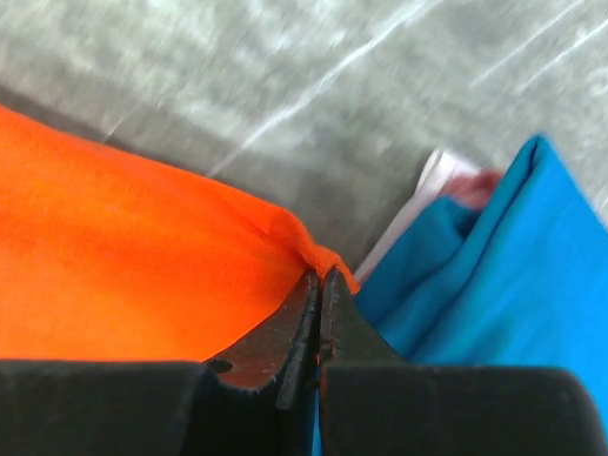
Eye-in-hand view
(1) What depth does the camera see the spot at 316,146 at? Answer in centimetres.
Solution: 17.8
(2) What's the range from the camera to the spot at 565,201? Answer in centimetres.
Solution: 14.2
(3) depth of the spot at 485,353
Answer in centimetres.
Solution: 14.6
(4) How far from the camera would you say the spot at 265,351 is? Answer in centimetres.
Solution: 8.4
